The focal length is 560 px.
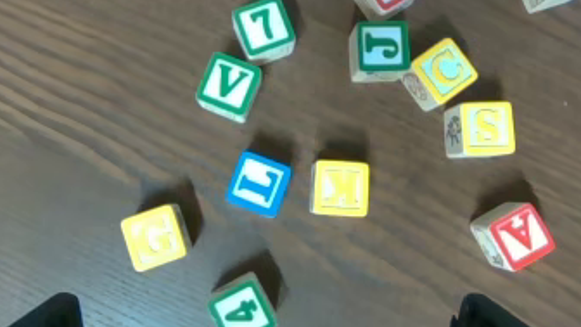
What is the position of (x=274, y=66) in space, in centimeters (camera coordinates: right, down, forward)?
(-1.1, -6.1, 35.1)

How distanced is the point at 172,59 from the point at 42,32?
0.085 metres

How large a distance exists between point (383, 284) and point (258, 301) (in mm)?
81

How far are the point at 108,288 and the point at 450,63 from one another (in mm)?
242

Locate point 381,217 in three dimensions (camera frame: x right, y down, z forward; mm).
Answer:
(55, 32, 349)

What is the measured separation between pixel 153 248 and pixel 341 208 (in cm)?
10.7

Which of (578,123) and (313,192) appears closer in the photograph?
(313,192)

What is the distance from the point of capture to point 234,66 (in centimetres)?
31.9

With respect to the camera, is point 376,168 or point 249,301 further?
point 376,168

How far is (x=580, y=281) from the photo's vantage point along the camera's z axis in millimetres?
354

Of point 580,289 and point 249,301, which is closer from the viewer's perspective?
point 249,301

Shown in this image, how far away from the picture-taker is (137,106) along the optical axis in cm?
34.4

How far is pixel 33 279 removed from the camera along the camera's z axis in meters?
0.335

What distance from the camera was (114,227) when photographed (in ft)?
1.114

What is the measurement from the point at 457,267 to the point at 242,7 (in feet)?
0.684

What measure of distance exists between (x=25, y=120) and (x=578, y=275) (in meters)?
0.354

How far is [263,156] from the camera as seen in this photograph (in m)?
0.348

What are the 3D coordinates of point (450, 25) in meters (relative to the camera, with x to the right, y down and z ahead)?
(0.102, -0.089, 0.359)

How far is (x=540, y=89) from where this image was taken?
36.0 centimetres

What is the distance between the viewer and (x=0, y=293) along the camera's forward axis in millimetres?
334

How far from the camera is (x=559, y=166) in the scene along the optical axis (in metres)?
0.358
